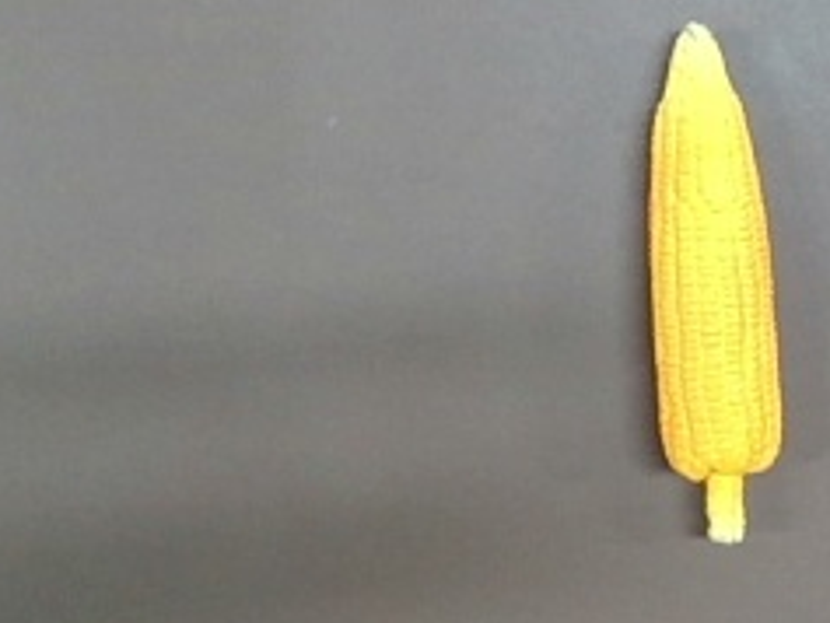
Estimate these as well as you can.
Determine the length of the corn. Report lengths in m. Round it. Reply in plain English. It's 0.21 m long.
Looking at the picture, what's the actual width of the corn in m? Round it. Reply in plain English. roughly 0.05 m
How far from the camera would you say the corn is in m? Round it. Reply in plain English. 0.53 m or so.
